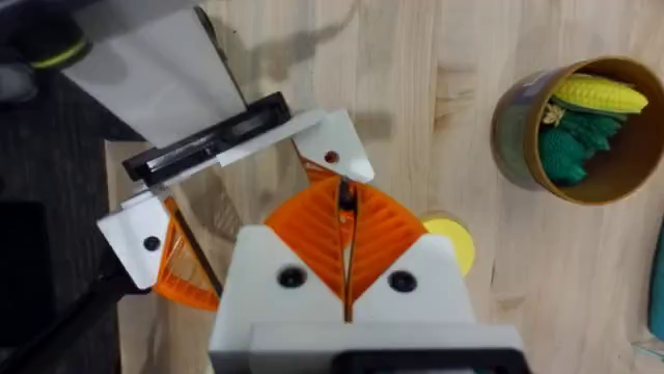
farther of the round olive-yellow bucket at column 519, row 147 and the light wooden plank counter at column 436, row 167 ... light wooden plank counter
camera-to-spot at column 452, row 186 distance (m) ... 0.451
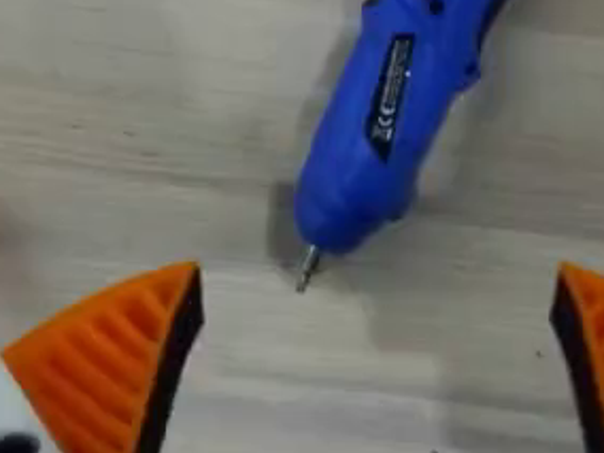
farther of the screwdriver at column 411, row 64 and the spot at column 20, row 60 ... spot at column 20, row 60
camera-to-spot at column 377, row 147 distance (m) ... 0.312
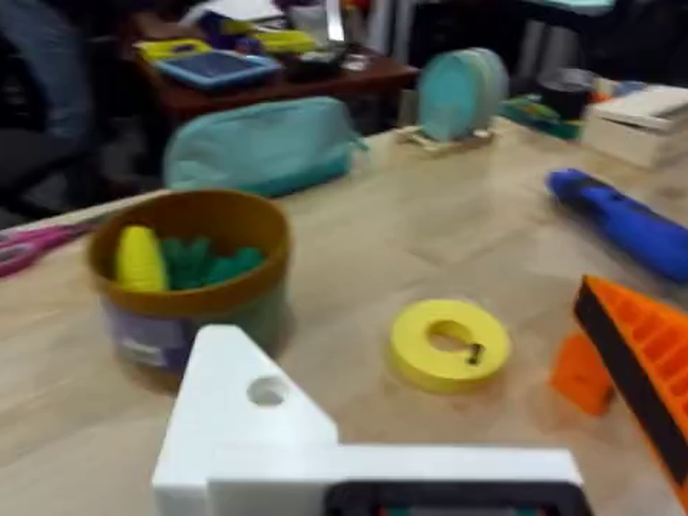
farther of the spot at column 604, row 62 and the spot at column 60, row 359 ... spot at column 604, row 62
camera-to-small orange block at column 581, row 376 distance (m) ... 0.359
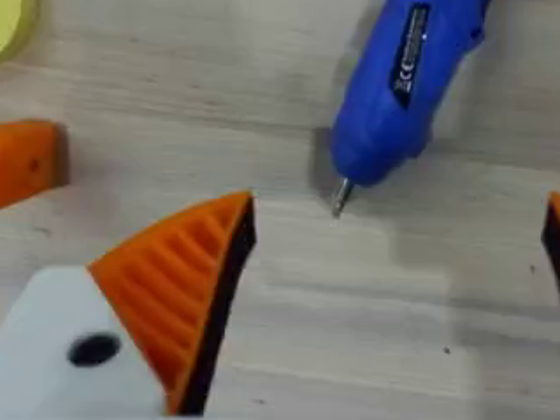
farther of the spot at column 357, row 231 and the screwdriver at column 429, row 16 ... spot at column 357, row 231
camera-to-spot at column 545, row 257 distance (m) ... 0.353
